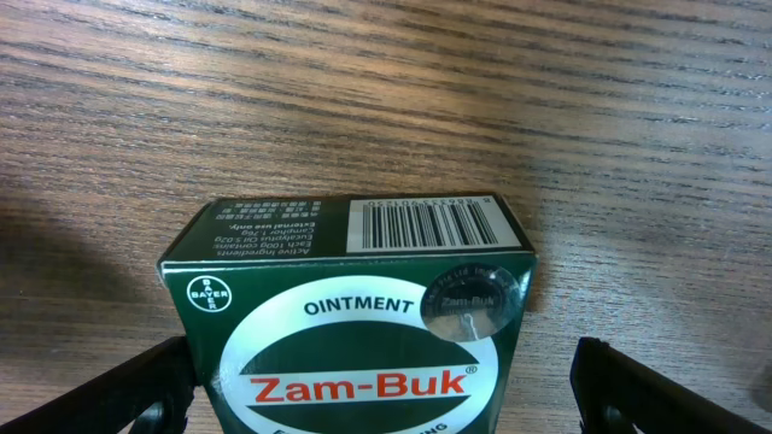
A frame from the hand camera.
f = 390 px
Find the left/right offset of the green Zam-Buk box @ x=350, y=295 relative to the tips of the gripper.
Answer: left: 5 millimetres
